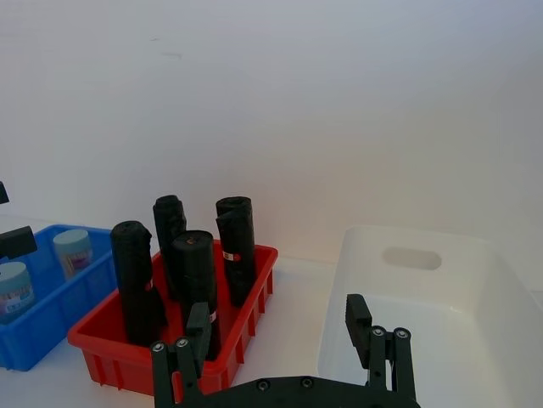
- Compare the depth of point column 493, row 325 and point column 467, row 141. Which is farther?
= point column 467, row 141
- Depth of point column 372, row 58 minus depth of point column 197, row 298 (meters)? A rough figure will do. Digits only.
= 0.11
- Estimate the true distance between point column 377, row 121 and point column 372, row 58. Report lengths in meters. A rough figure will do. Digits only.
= 0.09
